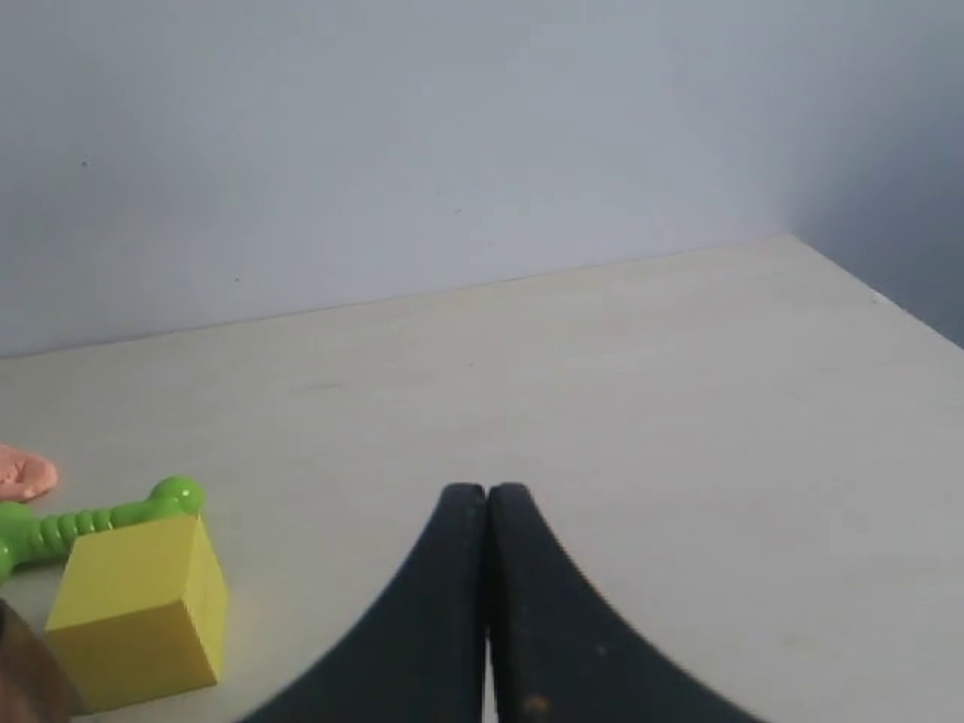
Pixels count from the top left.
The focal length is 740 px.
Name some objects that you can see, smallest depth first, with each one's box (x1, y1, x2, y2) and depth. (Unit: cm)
- yellow block: [47, 515, 227, 712]; 33.5 cm
- green dumbbell toy: [0, 476, 205, 584]; 44.1 cm

